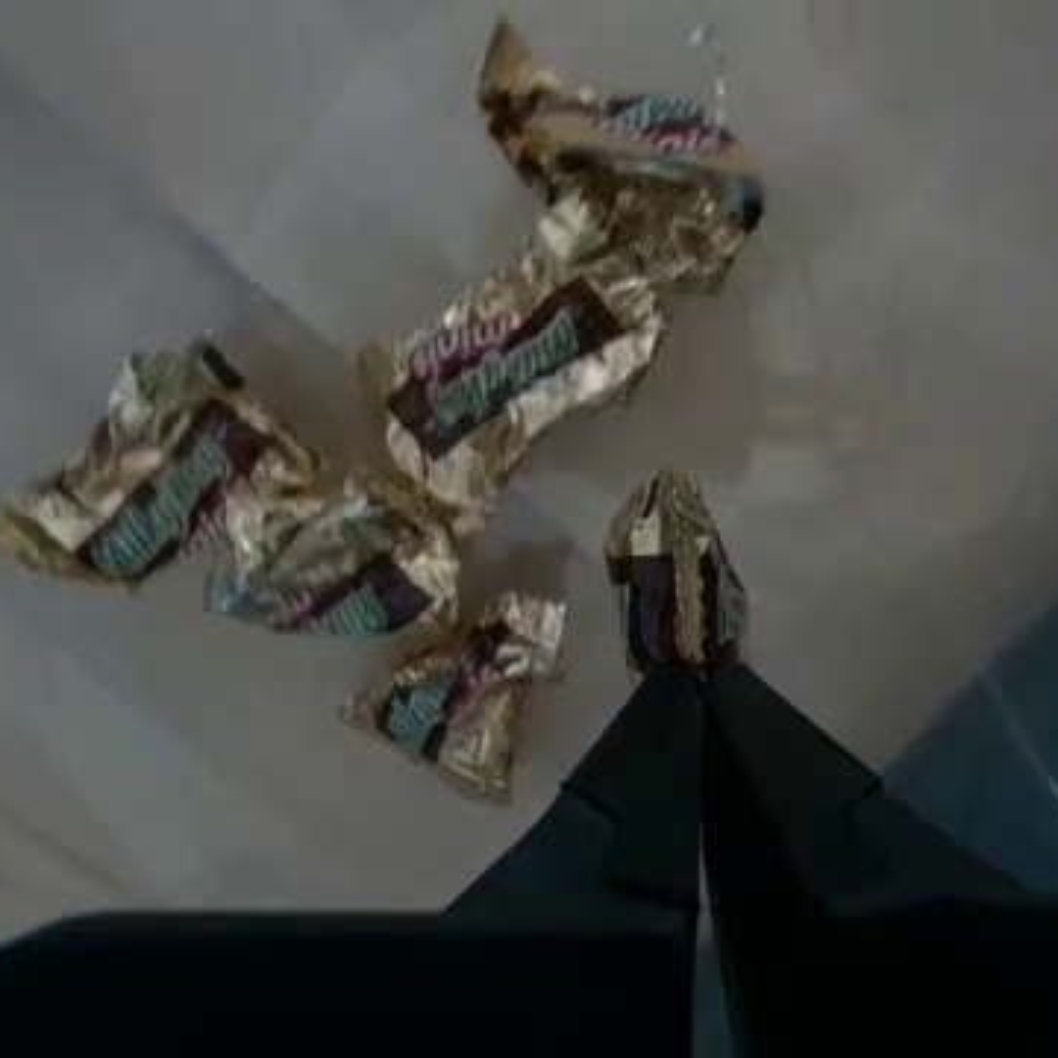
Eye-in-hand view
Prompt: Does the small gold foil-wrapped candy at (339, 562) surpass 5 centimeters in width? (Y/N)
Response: N.

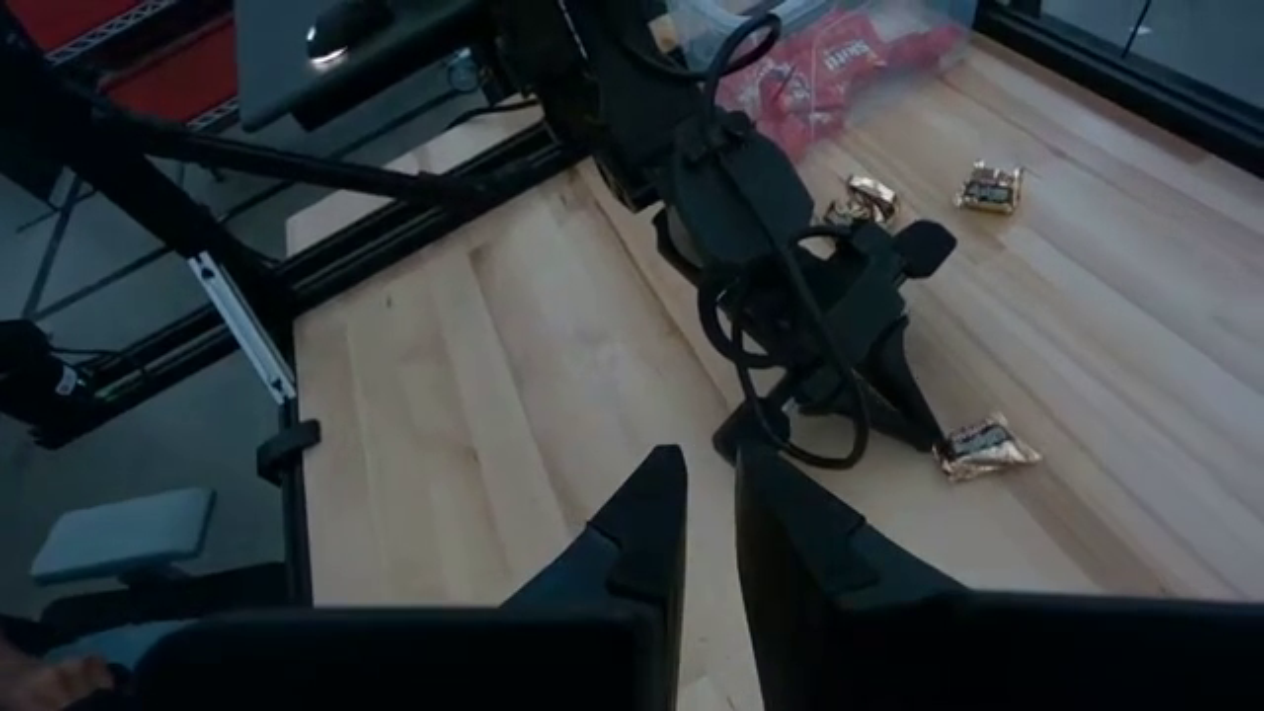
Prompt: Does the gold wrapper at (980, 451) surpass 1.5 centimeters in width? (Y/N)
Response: Y.

